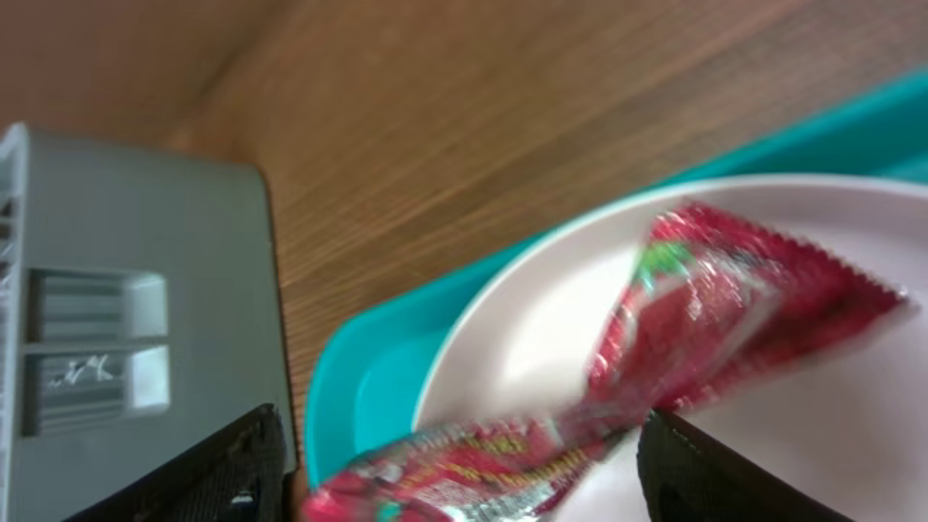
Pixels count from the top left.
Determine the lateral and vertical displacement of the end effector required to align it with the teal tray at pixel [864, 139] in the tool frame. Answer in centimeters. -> right 8.8, up 5.3
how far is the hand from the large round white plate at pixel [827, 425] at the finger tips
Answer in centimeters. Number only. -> 8.4
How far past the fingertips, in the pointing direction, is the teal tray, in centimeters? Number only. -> 3.2
